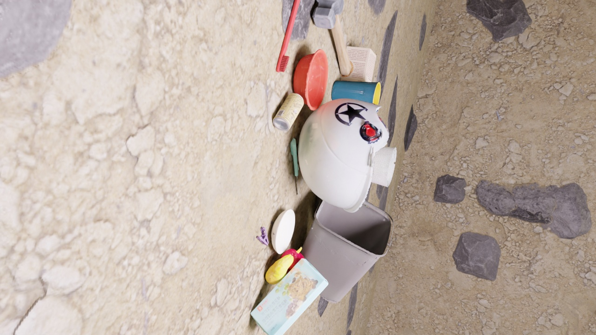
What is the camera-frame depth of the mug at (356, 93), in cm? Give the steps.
Opposite edges: (331, 91), (380, 93)
True size across the view ≈ 13.6 cm
Size in the image = √((380 − 331)² + (93 − 91)²) = 49 px
Focal length ≈ 430 px
Depth = focal length × true size / size in the image = 430 × 13.6 / 49 = 119.3 cm
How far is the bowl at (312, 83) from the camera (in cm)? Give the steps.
Opposite edges: (322, 49), (310, 110)
True size across the view ≈ 13.3 cm
Size in the image = √((322 − 310)² + (110 − 49)²) = 62 px
Depth = focal length × true size / size in the image = 430 × 13.3 / 62 = 92.2 cm
